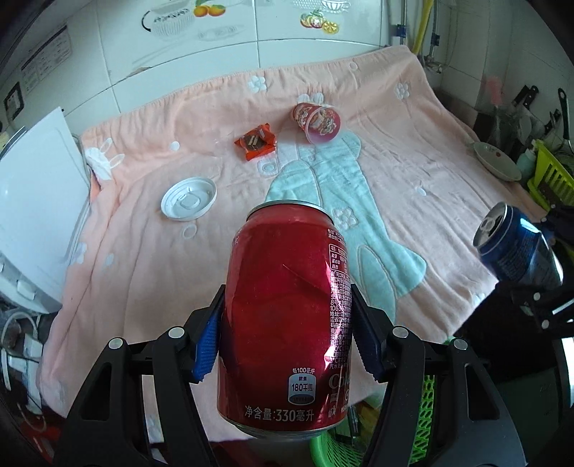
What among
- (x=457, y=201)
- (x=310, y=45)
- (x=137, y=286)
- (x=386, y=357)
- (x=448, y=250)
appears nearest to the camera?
(x=386, y=357)

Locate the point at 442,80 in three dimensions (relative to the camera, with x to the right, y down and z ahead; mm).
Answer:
(551, -544, 504)

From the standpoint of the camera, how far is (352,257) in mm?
265

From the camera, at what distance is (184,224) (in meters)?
0.30

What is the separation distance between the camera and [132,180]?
0.38 meters

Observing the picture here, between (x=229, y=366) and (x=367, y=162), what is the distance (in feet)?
1.33

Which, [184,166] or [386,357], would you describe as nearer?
[386,357]

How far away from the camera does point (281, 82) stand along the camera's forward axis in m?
0.40

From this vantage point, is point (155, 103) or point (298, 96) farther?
point (298, 96)

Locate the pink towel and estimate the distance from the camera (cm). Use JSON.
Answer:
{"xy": [413, 187], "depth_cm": 34.5}

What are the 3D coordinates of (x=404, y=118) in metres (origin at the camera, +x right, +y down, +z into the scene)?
(0.297, -0.294, 0.462)

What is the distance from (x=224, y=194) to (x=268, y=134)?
0.486ft

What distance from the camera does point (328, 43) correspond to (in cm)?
37.1

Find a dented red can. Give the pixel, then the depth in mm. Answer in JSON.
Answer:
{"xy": [287, 316], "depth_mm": 81}

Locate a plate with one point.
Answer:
(497, 161)

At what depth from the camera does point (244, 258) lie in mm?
97

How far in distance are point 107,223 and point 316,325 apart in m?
0.40

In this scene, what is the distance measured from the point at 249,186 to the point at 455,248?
33.8 cm

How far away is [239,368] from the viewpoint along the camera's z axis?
0.240ft

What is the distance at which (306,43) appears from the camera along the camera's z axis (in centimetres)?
36.1
